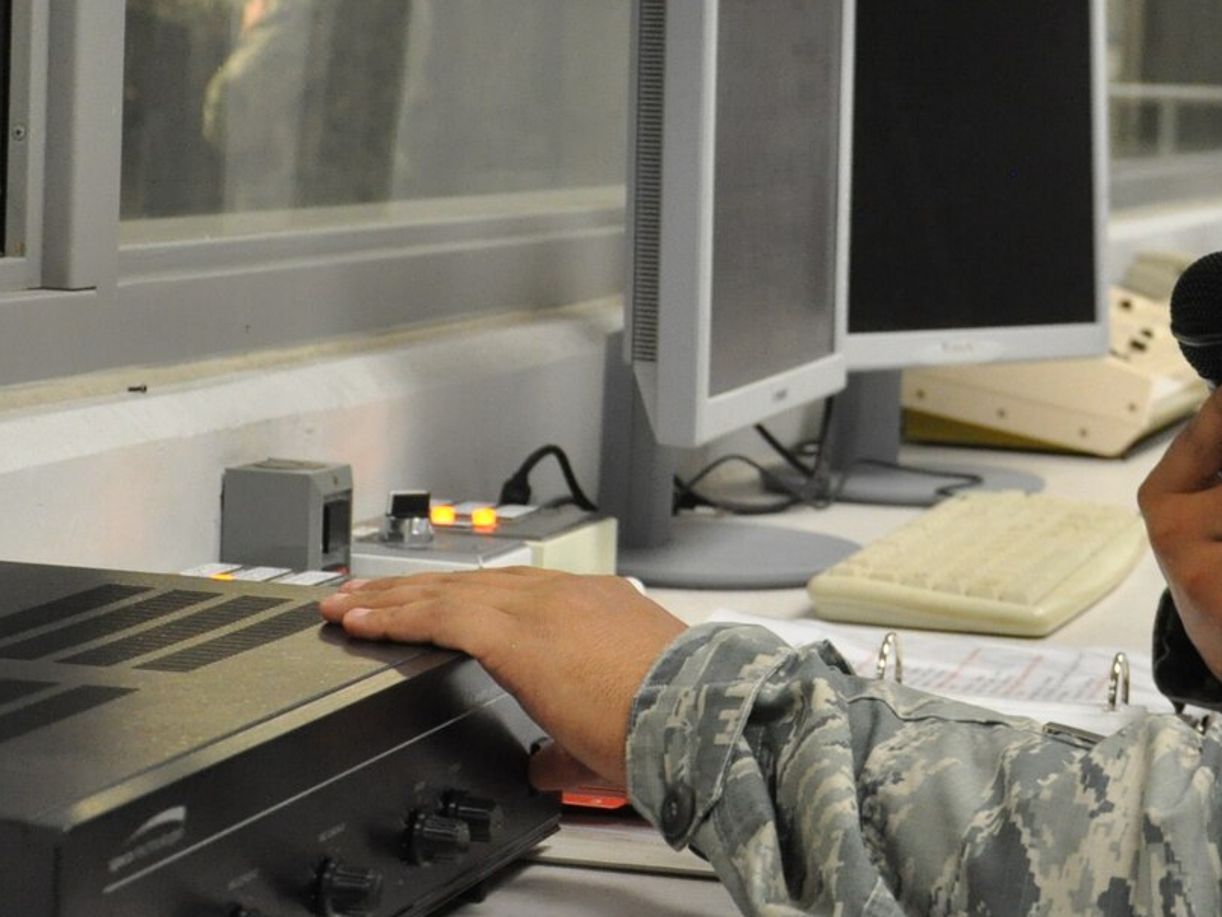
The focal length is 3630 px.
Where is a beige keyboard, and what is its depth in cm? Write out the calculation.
Pixel: (987, 563)
Edges: (808, 593), (1148, 538)
Size in the image = √((1148 − 808)² + (593 − 538)²) = 344 px
Real size ≈ 19.9 cm
Depth = focal length × real size / size in the image = 3630 × 19.9 / 344 = 210.0 cm
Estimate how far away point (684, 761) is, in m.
1.435
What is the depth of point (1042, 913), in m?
1.346
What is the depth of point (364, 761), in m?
1.441
